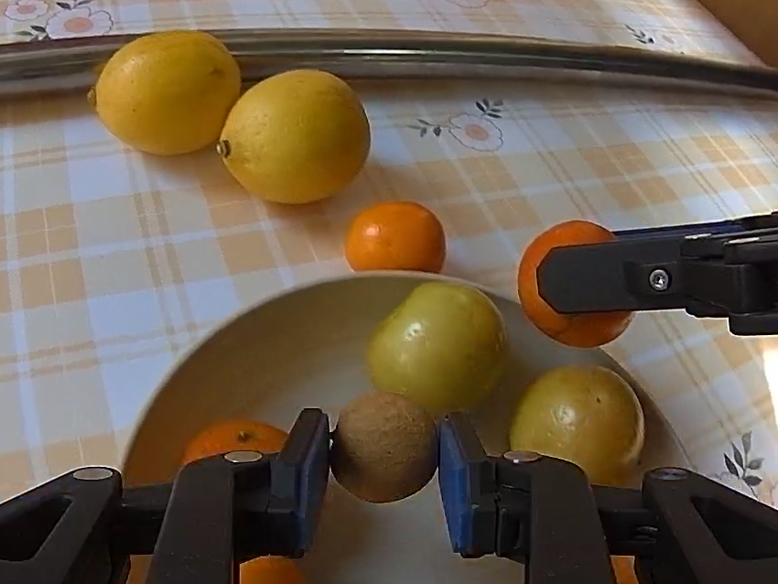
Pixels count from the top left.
(1) With only the camera's flash lighting them and equally reflective surfaces, which should I tell someone will look dimmer, the small orange at pixel 396,236 or the kiwi?
Solution: The small orange.
(2) To push the bowl at pixel 244,349 aside, should the gripper travel along the left or right part of the frame?
Solution: Left.
(3) If this photo were rotated 180 degrees, which side would the bowl at pixel 244,349 be on, right or left?
Solution: Right.
